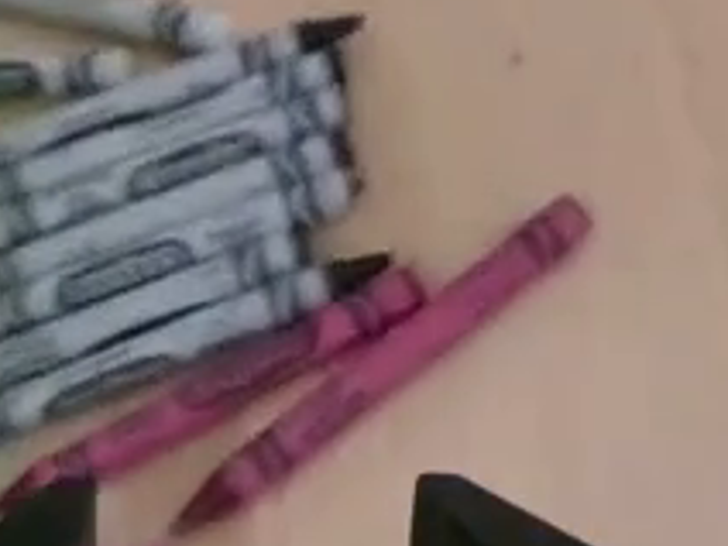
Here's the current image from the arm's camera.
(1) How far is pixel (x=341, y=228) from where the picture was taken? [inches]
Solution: about 8.5 inches
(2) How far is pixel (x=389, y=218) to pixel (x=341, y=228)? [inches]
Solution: about 0.4 inches
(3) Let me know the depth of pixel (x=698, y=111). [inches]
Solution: about 8.5 inches
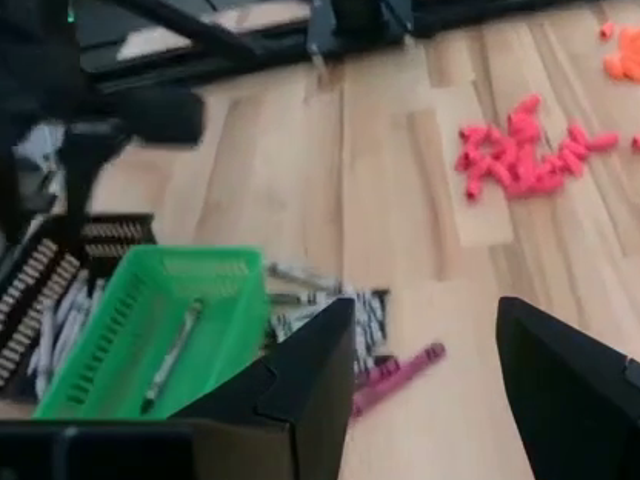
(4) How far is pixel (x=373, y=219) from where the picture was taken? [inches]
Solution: about 16.4 inches
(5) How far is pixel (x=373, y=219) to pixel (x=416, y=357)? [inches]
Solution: about 5.2 inches
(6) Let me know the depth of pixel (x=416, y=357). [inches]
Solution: about 12.9 inches
